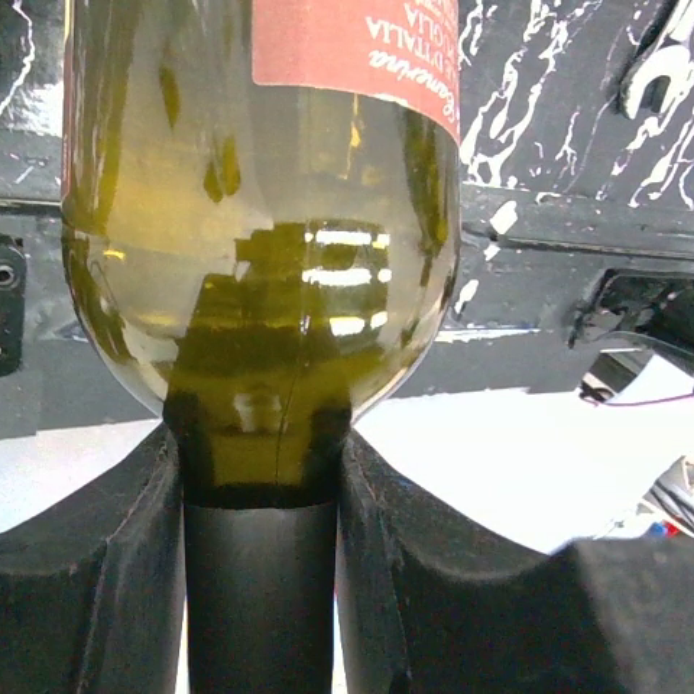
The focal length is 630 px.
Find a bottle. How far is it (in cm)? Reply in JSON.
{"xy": [260, 112], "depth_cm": 9.5}
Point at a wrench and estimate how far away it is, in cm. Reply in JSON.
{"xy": [661, 64], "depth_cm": 36.2}
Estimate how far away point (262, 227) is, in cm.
9.6
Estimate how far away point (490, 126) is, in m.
0.343
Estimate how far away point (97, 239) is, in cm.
10.6
